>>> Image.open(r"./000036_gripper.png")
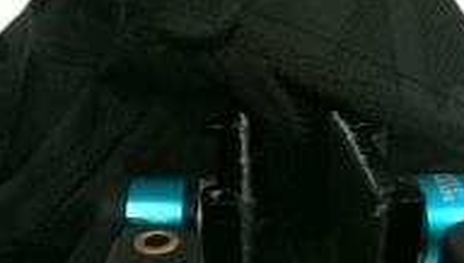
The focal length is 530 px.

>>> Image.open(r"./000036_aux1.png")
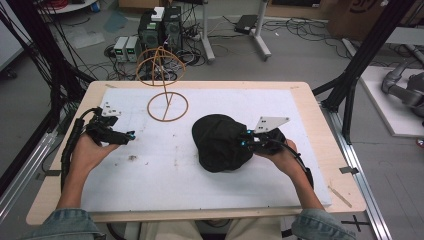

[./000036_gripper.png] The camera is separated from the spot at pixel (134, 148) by 0.10 m.
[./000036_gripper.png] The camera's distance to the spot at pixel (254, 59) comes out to 0.09 m.
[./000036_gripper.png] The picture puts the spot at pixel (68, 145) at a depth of 0.10 m.
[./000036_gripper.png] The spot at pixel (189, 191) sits 0.08 m from the camera.
